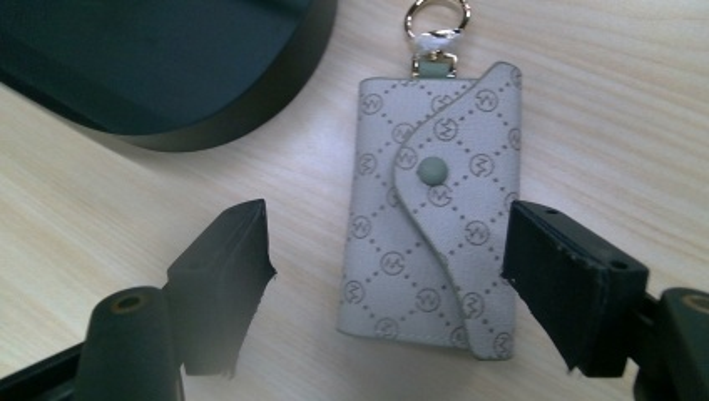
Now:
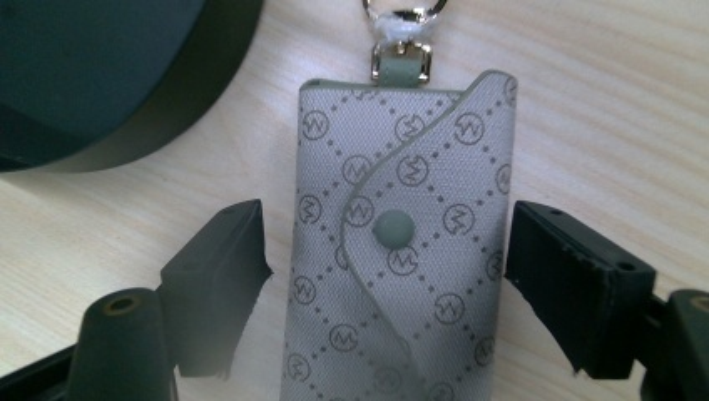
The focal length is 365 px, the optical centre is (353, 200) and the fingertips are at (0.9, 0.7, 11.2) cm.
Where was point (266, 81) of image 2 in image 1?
[333, 84]
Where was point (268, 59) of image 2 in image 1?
[334, 69]
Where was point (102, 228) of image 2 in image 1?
[198, 195]
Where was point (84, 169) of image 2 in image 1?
[188, 149]
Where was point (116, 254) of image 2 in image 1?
[205, 216]
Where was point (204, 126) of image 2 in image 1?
[285, 116]
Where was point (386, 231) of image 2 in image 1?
[427, 171]
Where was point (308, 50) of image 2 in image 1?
[364, 62]
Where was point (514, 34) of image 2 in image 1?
[518, 48]
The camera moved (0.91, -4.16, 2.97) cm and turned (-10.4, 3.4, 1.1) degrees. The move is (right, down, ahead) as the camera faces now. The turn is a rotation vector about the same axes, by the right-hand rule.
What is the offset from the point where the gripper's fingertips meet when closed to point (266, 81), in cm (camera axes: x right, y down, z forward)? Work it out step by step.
Same point in image 1: (333, 84)
Lens distortion: small
Without the rotation = (333, 84) rotated by (10.4, -3.4, -1.1) degrees = (306, 5)
Disparity in y = 5 - 81 = -76 px
Pixels from centre = 5 - 200 = -195 px
Depth = (focal length * move down - pixels from centre * move ahead) / disparity = (365 * (-4.16) - (-195) * 2.97) / (-76) = (-1518.4 - (-579.15)) / (-76) = -939.25 / (-76) = 12.4 cm
Right of the camera = (x - centre x) * depth / focal length = (266 - 353) * 12.4 / 365 = -3.0 cm
Down from the camera = (y - centre y) * depth / focal length = (81 - 200) * 12.4 / 365 = -4.0 cm
Offset = (right, down, depth) - fingertips = (-3.0, -4.0, 12.4) - (0.9, 0.7, 11.2) = (-3.9, -4.7, 1.2) cm
Between the fingers? no
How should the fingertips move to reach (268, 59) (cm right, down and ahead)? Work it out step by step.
Same point in image 1: (334, 69)
Lens distortion: small
Without the rotation = (334, 69) rotated by (10.4, -3.4, -1.1) degrees = (306, -12)
Disparity in y = -12 - 59 = -71 px
Pixels from centre = -12 - 200 = -212 px
Depth = (focal length * move down - pixels from centre * move ahead) / disparity = (365 * (-4.16) - (-212) * 2.97) / (-71) = (-1518.4 - (-629.64)) / (-71) = -888.76 / (-71) = 12.5 cm
Right of the camera = (x - centre x) * depth / focal length = (268 - 353) * 12.5 / 365 = -2.9 cm
Down from the camera = (y - centre y) * depth / focal length = (59 - 200) * 12.5 / 365 = -4.8 cm
Offset = (right, down, depth) - fingertips = (-2.9, -4.8, 12.5) - (0.9, 0.7, 11.2) = (-3.8, -5.5, 1.3) cm
Between the fingers? no
